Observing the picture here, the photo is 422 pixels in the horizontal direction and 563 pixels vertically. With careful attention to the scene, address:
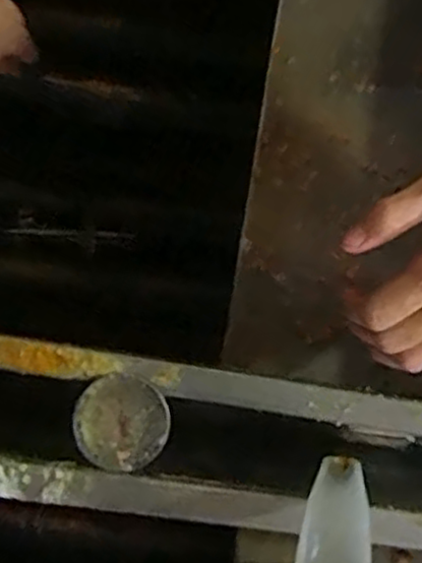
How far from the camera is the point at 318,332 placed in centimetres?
49.7

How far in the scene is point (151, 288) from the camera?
67.0 centimetres

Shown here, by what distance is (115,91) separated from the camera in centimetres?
65.8

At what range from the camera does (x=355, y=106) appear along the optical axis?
1.704 feet

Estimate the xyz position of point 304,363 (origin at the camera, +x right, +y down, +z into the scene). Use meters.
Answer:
(0.064, 0.055, 0.496)

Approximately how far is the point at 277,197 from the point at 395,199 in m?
0.159

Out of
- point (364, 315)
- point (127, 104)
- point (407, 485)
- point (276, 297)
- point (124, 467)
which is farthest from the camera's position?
point (127, 104)

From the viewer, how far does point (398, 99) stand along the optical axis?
1.689 feet

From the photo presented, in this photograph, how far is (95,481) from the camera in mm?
415

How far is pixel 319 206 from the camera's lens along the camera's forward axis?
0.513 metres

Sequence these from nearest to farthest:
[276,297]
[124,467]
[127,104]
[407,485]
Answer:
1. [124,467]
2. [276,297]
3. [407,485]
4. [127,104]

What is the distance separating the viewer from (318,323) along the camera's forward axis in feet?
1.633

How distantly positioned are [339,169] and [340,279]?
0.267 ft

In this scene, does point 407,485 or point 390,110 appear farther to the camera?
point 407,485

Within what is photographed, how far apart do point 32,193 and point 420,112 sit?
355 millimetres

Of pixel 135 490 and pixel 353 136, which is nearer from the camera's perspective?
pixel 135 490

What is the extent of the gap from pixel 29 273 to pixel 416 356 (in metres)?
0.393

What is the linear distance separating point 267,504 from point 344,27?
1.118 ft

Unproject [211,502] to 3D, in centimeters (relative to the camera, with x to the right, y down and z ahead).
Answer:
(0.1, 12.0, 40.9)

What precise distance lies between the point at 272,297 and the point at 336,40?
20.0 centimetres

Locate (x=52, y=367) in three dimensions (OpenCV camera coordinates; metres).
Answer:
(-0.090, 0.048, 0.429)

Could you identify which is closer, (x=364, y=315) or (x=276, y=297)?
(x=364, y=315)

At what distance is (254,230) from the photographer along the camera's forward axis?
0.516 meters
